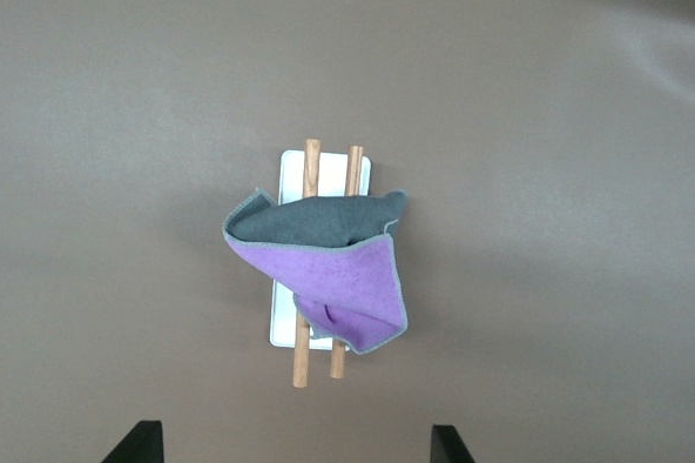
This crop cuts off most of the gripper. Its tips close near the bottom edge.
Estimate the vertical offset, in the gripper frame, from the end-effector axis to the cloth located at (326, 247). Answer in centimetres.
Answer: up 6.9
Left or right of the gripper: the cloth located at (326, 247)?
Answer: right
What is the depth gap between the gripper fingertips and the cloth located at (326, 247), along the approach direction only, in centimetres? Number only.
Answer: 25.0
